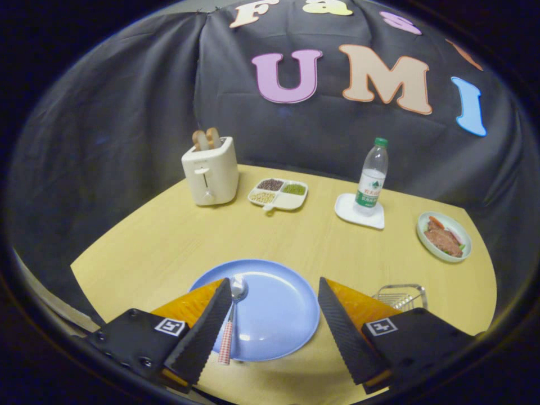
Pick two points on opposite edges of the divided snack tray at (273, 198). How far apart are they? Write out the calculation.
Real size ≈ 17.4 cm
Edges: (248, 194), (306, 194)
Size in the image = 306 - 248 = 58 px
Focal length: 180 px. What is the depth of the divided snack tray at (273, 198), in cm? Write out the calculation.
Distance = focal length × real size / size in the image = 180 × 17.4 / 58 = 54.0 cm
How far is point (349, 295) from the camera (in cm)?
10.8
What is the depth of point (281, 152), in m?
0.744
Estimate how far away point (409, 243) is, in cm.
36.7
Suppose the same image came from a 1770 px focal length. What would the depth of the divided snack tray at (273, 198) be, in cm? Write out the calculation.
Distance = focal length × real size / size in the image = 1770 × 17.4 / 58 = 531.0 cm
